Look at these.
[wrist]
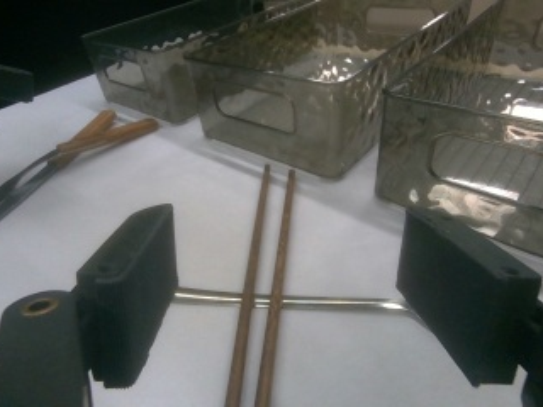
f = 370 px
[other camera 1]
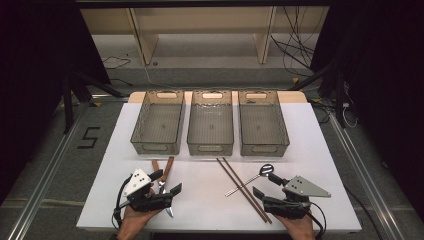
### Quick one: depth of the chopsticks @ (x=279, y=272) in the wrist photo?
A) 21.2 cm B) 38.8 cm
A)

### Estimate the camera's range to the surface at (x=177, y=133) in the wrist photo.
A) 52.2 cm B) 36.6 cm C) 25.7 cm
B)

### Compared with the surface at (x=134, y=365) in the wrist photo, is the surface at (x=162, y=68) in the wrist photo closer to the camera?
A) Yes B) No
B)

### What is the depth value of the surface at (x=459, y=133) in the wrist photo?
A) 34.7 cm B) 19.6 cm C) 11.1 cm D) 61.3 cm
B)

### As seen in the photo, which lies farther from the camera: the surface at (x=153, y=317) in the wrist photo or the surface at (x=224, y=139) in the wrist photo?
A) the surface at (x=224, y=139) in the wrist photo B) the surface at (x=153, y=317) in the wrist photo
A)

